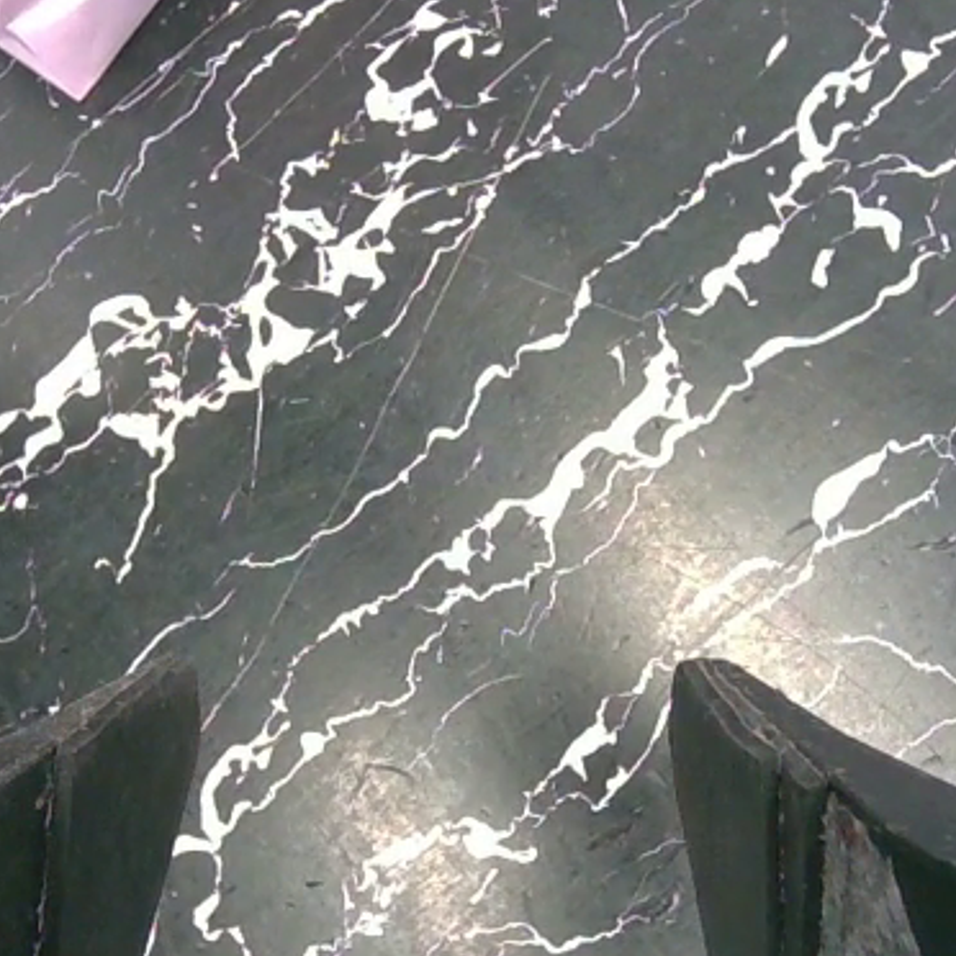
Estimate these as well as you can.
the paper bag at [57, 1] axial distance ahead of gripper	0.24 m
L/R offset from the gripper to the paper bag	left 0.12 m
